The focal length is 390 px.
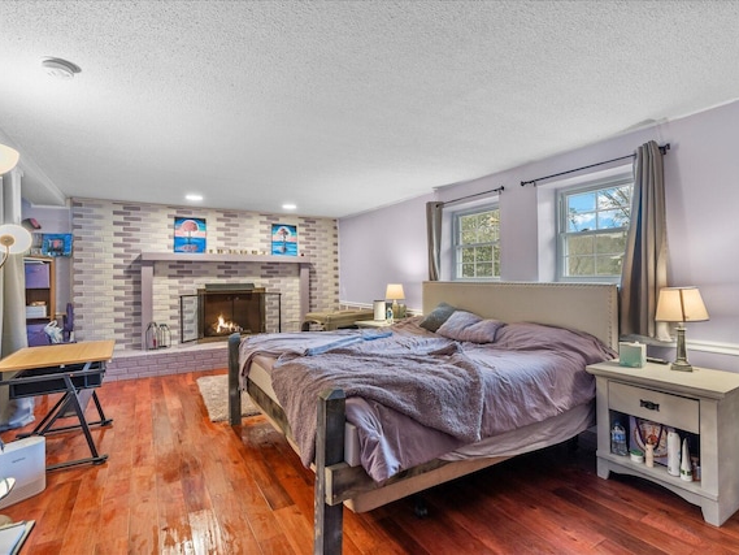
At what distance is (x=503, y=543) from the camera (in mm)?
1767

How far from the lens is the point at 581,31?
1.67 m

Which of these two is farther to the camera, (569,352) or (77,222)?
(77,222)

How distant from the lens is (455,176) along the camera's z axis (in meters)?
4.08

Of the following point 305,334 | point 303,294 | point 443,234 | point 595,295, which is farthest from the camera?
point 303,294

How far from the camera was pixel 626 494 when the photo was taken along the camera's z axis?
2.18 meters

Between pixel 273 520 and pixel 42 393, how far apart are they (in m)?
1.81

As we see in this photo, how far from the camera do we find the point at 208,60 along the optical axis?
1.88 meters

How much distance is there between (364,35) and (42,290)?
468cm

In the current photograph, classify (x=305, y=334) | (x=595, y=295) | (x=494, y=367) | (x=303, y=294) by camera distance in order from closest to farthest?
1. (x=494, y=367)
2. (x=595, y=295)
3. (x=305, y=334)
4. (x=303, y=294)

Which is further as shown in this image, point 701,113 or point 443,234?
point 443,234

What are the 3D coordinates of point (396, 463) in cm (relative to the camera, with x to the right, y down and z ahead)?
(11, 77, 162)

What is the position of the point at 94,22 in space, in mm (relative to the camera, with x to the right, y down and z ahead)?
(-1119, -1035, 1576)

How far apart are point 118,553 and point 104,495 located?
0.60 metres

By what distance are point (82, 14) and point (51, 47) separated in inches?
14.3

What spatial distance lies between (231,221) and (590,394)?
5314mm

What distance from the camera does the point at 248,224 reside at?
6.20 metres

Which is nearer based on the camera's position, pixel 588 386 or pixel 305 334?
pixel 588 386

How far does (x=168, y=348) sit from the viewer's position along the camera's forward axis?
5.30m

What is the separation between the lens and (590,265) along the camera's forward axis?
11.0 feet

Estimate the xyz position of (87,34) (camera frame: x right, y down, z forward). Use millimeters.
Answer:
(-1203, -1037, 1655)

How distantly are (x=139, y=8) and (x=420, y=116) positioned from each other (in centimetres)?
162

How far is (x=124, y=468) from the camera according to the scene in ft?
8.16
